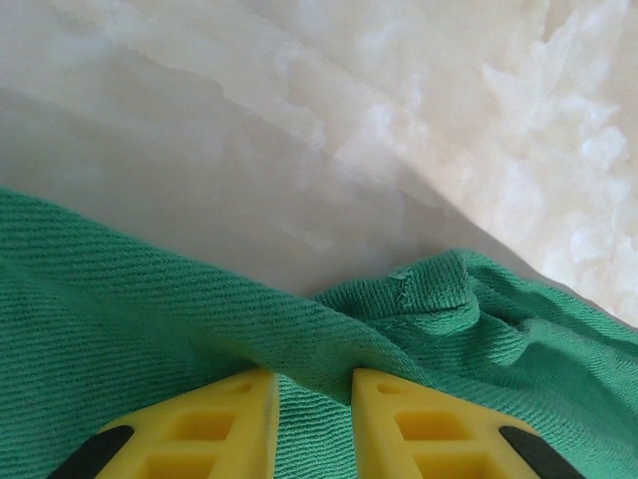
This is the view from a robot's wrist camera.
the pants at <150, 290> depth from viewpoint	76 millimetres.
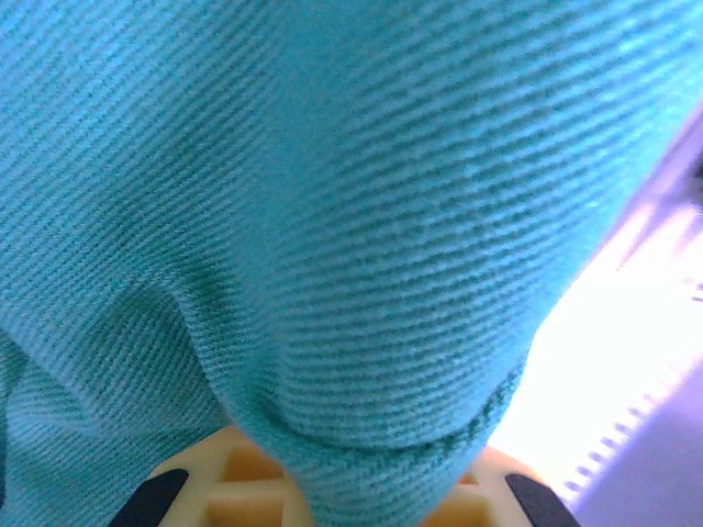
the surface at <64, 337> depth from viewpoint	84 millimetres.
